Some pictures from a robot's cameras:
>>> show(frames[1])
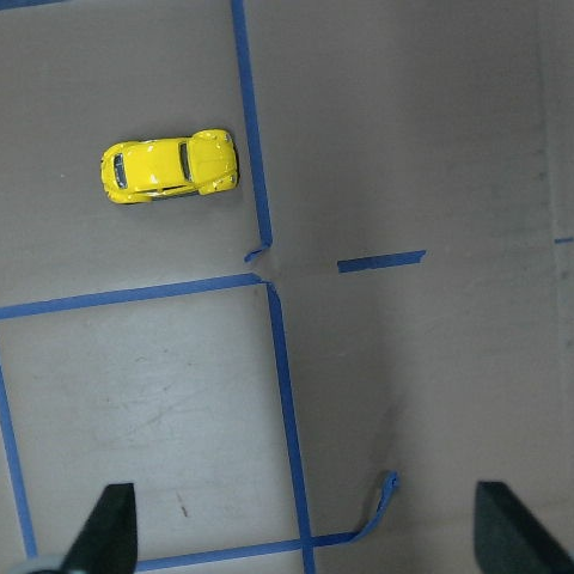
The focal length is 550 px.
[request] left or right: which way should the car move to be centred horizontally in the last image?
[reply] right
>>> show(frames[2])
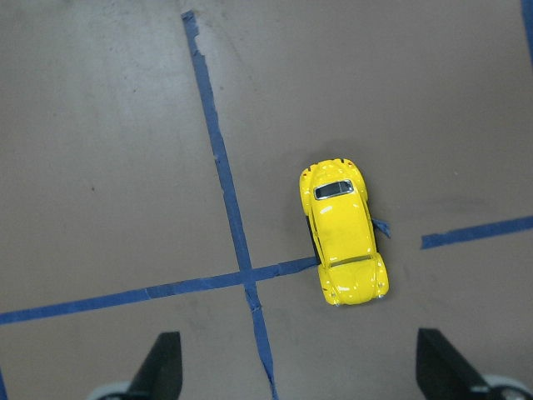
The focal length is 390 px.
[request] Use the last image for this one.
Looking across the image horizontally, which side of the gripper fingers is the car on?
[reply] right
